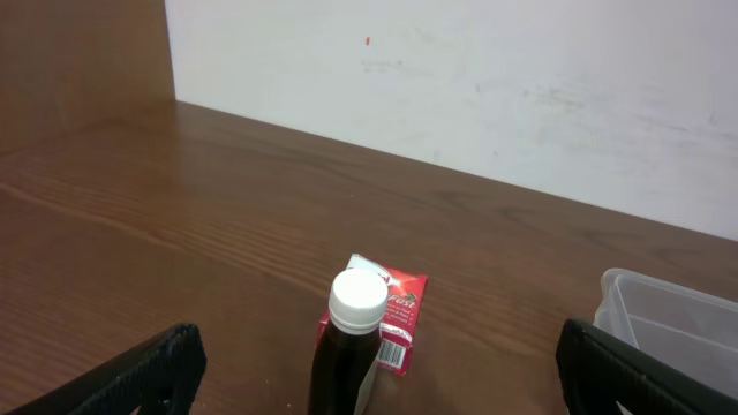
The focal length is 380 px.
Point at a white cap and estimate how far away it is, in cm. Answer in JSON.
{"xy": [358, 301], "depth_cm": 18.5}
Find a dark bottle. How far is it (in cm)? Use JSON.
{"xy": [344, 361], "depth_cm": 19.6}
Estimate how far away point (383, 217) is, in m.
0.466
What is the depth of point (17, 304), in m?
0.284
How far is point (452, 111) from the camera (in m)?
0.579
